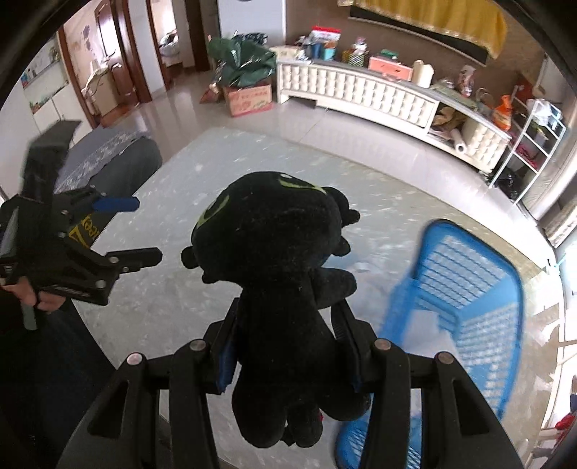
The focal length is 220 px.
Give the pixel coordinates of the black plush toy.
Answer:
(278, 267)

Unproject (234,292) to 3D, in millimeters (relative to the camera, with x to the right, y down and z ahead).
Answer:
(-68, 56, 262)

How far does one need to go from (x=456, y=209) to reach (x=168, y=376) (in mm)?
477

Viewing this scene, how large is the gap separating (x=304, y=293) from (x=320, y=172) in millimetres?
322

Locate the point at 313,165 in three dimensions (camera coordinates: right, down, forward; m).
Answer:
(0.045, -0.149, 0.383)

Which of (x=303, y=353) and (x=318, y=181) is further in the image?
(x=318, y=181)

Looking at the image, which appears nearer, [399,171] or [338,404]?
[338,404]

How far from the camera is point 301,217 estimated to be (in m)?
0.091

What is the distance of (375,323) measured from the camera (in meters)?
0.240

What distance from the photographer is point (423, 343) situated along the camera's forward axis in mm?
216

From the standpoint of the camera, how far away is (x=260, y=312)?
89 millimetres

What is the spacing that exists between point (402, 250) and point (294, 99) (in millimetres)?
1601

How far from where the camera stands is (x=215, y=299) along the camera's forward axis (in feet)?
0.841

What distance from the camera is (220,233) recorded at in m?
0.092

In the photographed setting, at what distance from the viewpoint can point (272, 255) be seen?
9.1cm

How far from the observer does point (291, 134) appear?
114.6 cm

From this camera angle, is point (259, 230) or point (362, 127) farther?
point (362, 127)

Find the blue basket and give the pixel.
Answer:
[469, 289]

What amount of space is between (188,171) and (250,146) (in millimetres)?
136
